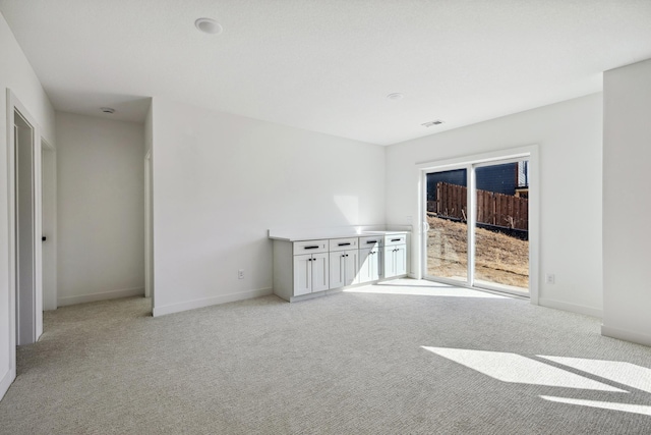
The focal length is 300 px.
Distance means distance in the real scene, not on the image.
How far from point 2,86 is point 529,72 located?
4261 millimetres

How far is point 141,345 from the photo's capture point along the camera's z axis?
2.73m

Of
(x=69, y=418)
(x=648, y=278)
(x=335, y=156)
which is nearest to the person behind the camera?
(x=69, y=418)

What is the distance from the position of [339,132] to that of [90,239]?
397 centimetres

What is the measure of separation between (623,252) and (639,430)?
1.77 metres

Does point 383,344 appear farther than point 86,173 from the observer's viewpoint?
No

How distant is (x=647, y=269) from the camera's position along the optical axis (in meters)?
2.70

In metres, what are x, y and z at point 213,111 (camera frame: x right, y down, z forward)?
(-1.47, -1.38, 3.98)

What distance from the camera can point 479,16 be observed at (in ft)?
6.79

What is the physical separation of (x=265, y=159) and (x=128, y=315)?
8.54 feet

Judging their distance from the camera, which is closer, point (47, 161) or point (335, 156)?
point (47, 161)

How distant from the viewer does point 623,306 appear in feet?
9.29

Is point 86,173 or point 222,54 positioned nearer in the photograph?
point 222,54

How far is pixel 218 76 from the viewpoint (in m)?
3.00

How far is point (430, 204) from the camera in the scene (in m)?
5.36

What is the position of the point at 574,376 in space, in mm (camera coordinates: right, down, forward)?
(1785, 1139, 2188)

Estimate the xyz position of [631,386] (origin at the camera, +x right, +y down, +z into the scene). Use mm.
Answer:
(2066, 1142, 2061)

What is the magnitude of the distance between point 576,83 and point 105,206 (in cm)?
594

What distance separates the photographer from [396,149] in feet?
19.0

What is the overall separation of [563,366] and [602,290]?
1.34m

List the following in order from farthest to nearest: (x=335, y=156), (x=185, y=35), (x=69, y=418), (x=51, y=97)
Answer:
(x=335, y=156)
(x=51, y=97)
(x=185, y=35)
(x=69, y=418)

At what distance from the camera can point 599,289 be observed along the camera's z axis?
343 cm

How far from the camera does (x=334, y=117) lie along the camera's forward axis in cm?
425
